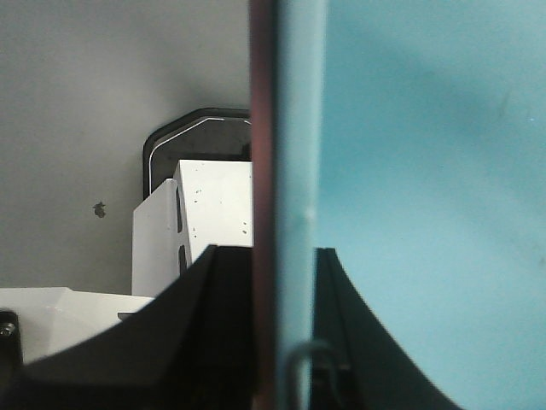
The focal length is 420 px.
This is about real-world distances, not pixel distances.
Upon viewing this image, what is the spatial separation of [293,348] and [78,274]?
115.1 cm

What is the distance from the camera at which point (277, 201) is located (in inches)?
3.01

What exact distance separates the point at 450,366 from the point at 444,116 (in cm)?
11.8

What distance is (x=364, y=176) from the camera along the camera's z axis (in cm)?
17.4

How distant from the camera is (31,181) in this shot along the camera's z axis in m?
1.03

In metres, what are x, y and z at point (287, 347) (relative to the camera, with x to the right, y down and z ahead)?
(0.004, 0.030, 0.079)

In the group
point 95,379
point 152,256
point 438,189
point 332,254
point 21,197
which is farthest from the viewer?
point 21,197

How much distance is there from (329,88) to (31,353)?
0.36 metres

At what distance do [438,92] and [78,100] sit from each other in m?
0.99

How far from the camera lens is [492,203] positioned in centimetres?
18.8

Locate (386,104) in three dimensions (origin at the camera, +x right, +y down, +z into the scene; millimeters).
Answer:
(48, -32, 166)

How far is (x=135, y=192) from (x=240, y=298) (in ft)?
3.35

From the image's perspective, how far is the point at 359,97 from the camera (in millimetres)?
164

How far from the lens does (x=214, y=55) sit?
1115 millimetres

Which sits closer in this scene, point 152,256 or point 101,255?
point 152,256

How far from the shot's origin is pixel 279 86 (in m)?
0.07

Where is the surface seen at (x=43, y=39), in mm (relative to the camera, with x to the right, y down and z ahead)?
(-520, -347, 1007)

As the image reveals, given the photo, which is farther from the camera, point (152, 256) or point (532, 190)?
point (152, 256)

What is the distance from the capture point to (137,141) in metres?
1.07

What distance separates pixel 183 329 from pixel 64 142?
3.454 ft

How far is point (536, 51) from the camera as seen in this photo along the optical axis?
0.17 meters

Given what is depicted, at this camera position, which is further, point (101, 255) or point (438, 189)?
point (101, 255)

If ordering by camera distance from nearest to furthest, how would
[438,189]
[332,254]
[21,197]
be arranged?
[332,254] → [438,189] → [21,197]
